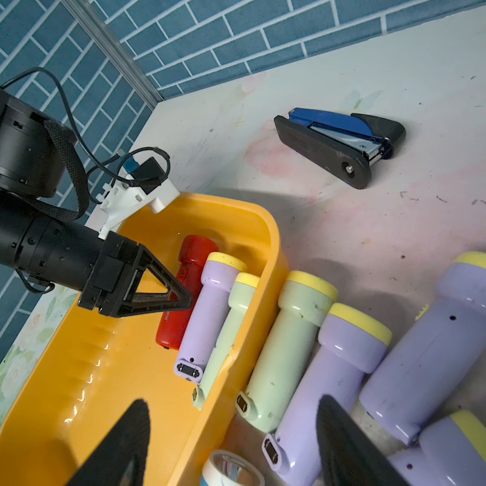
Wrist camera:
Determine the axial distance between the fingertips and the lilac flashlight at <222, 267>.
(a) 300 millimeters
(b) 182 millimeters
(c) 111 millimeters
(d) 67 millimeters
b
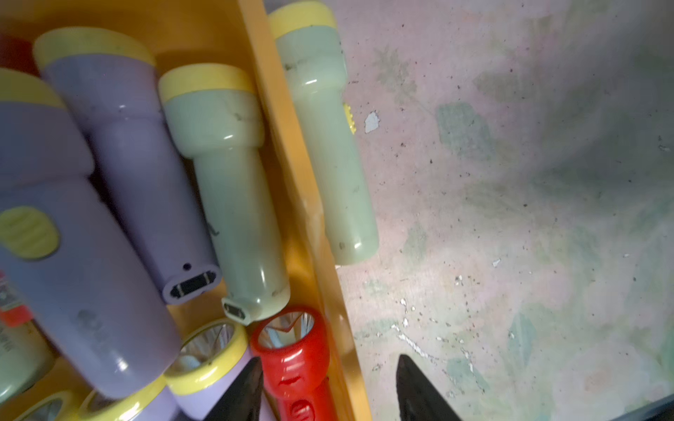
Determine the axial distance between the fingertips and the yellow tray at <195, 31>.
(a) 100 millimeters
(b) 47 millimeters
a
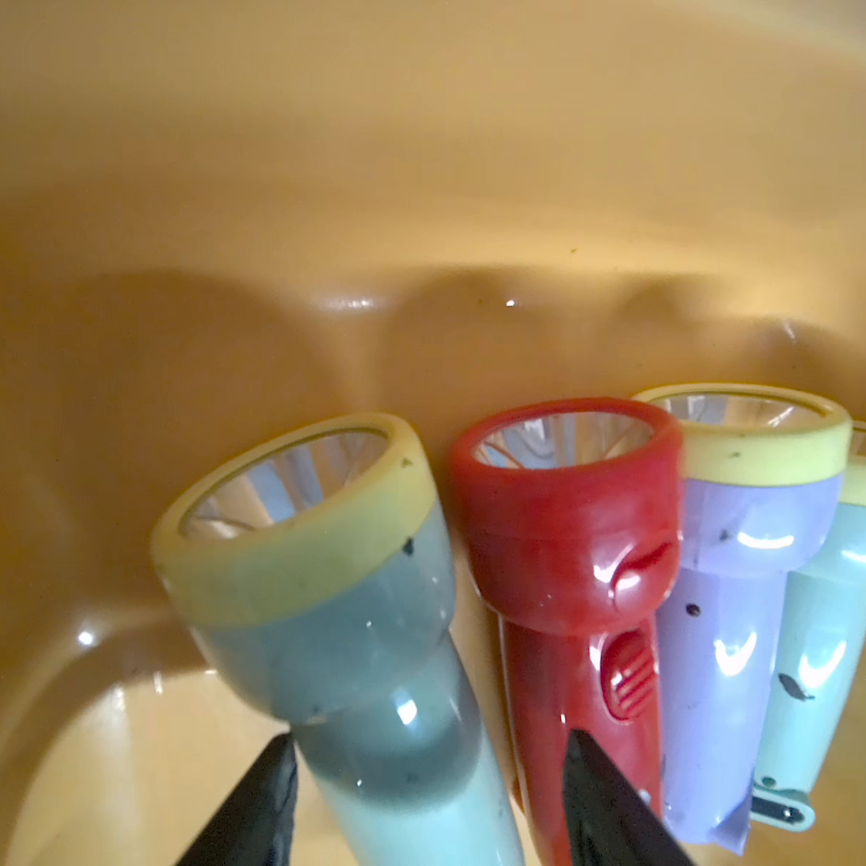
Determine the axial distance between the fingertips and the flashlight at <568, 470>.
10 millimeters
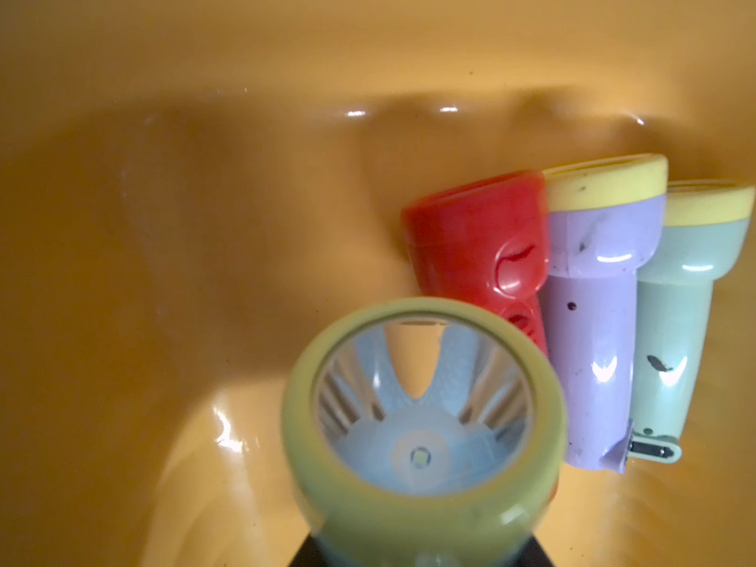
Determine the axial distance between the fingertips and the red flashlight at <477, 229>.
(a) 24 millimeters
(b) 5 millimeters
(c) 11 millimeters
a
